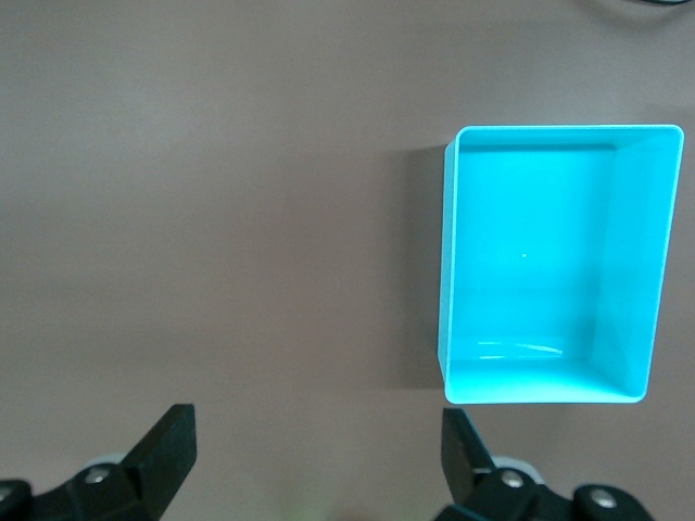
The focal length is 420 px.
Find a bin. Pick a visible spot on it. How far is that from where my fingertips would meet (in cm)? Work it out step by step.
Where the fingertips would meet: at (322, 415), depth ≈ 16.4 cm
Bin: at (445, 272), depth ≈ 52.8 cm
Ahead = object depth - fingertip depth = 52.8 - 16.4 = 36.4 cm
Right of the fingertips ≈ 13.1 cm
Down from the fingertips ≈ -4.6 cm
Distance = sqrt(ahead^2 + right^2 + down^2) = sqrt(36.4^2 + 13.1^2 + (-4.6)^2) = 39.0 cm
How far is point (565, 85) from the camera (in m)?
0.523
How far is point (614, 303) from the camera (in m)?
0.549
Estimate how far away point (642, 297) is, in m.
0.500
